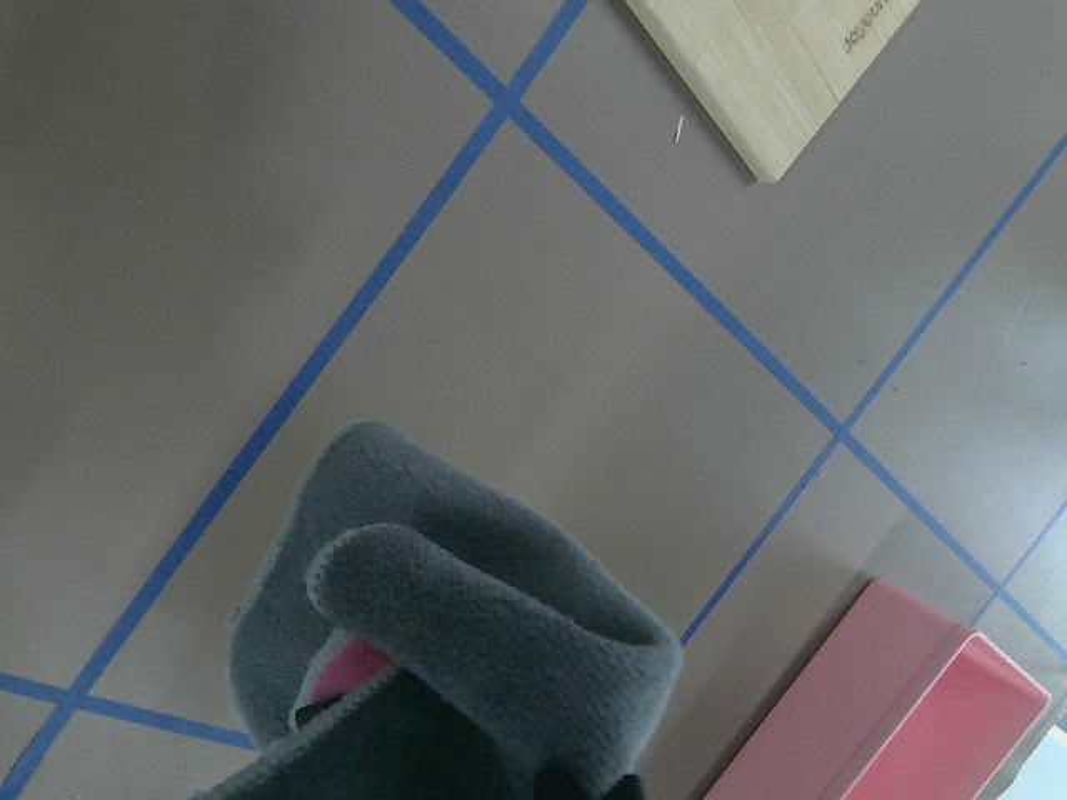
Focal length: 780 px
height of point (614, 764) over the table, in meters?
0.308 m

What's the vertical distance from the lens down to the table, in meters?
0.393 m

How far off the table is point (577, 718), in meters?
0.301 m

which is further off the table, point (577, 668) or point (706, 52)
point (577, 668)

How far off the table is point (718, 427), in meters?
0.000 m

